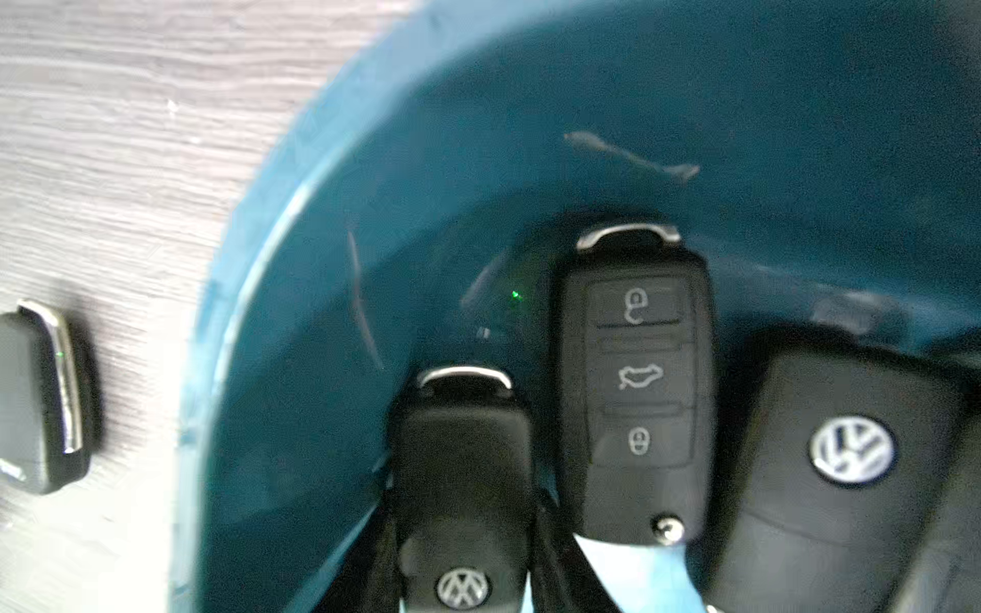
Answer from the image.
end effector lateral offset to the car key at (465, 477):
left: 0.1 in
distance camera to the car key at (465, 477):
2.9 in
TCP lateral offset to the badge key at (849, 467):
right: 2.6 in
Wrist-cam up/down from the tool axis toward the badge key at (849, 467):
up
